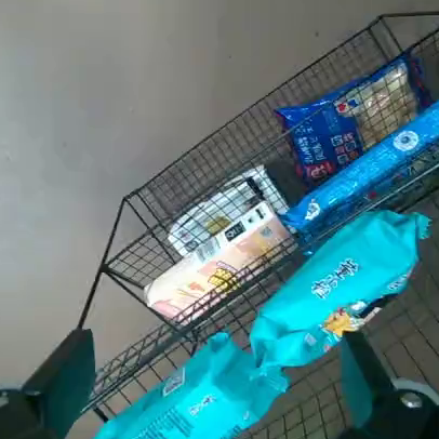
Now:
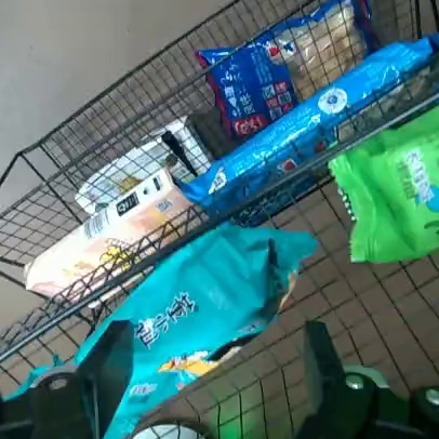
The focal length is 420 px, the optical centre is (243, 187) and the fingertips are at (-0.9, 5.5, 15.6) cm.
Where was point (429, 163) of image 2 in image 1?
out of view
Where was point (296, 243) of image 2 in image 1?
[424, 222]
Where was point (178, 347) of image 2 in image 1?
[347, 296]
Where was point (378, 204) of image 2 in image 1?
out of view
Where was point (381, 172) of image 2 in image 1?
out of view
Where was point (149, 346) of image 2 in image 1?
[324, 297]
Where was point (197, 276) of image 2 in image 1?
[355, 247]
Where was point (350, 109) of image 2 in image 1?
[423, 146]
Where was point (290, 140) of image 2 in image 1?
[372, 173]
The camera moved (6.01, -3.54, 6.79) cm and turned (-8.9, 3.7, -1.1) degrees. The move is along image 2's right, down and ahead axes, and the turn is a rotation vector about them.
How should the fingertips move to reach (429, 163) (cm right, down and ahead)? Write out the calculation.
Match in image 1: out of view, so can't triangulate
Depth ≈ 14.1 cm
Right of the camera = (x − centre x) × depth ÷ focal length = (429 − 243) × 14.1 ÷ 420 = 6.2 cm
Down from the camera = (y − centre y) × depth ÷ focal length = (163 − 187) × 14.1 ÷ 420 = -0.8 cm
Offset = (right, down, depth) − fingertips = (6.2, -0.8, 14.1) − (-0.9, 5.5, 15.6) = (7.1, -6.3, -1.5) cm
Between the fingers? no
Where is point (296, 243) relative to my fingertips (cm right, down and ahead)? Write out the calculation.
Match in image 1: (424, 222)
Lens distortion: small
Corrected for the turn = (424, 222) rotated by (8.9, -3.7, 1.1) degrees = (392, 160)
Parallax in x = 392 − 296 = 96 px
Pixels from centre = 392 − 243 = 149 px
Depth = (focal length × move right − pixels from centre × move ahead) ÷ parallax = (420 × 6.01 − 149 × 6.79) ÷ 96 = (2524.2 − 1011.71) ÷ 96 = 1512.49 ÷ 96 = 15.8 cm
Right of the camera = (x − centre x) × depth ÷ focal length = (296 − 243) × 15.8 ÷ 420 = 2.0 cm
Down from the camera = (y − centre y) × depth ÷ focal length = (243 − 187) × 15.8 ÷ 420 = 2.1 cm
Offset = (right, down, depth) − fingertips = (2.0, 2.1, 15.8) − (-0.9, 5.5, 15.6) = (2.9, -3.4, 0.2) cm
Between the fingers? no
